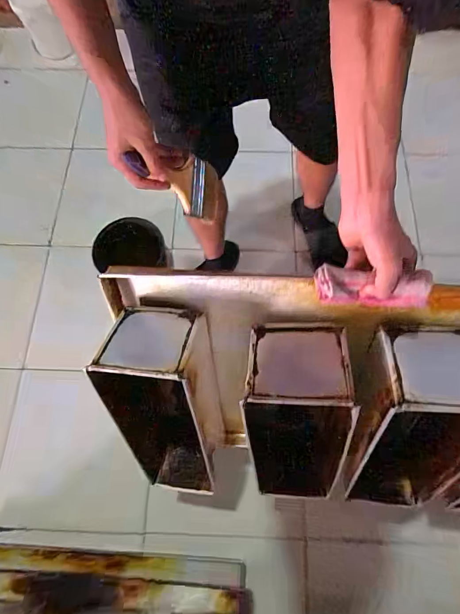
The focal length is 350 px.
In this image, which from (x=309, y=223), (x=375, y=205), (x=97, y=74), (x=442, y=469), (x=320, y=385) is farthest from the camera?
(x=309, y=223)

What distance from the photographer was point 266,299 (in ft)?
1.600

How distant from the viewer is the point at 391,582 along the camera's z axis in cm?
106.0

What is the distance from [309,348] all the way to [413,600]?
893 millimetres

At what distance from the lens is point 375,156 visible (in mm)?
374

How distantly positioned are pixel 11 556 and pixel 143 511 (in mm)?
369

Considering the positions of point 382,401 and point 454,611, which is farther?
point 454,611

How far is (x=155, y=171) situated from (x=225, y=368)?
1.093ft

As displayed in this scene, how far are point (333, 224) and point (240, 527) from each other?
868mm

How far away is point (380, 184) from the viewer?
0.375 m

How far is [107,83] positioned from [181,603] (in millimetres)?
917

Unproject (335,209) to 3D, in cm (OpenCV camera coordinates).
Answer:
(31.8, -29.3, 105.8)

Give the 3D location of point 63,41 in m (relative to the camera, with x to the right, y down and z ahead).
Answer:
(-0.660, -1.054, 1.399)

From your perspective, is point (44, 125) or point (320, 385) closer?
point (320, 385)

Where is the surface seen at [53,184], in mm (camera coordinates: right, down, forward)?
(-651, -452, 1296)

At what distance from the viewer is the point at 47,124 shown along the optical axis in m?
1.631

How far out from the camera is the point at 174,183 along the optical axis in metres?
0.531

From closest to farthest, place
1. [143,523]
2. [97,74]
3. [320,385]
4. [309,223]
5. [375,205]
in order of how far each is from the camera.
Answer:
[375,205] → [97,74] → [320,385] → [143,523] → [309,223]

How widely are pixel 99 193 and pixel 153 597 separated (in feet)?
4.155

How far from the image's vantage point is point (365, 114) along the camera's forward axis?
36.8 cm

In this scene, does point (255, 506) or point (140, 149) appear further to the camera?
point (255, 506)

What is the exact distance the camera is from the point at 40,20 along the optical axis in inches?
52.60

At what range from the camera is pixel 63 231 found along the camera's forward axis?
122.9 cm
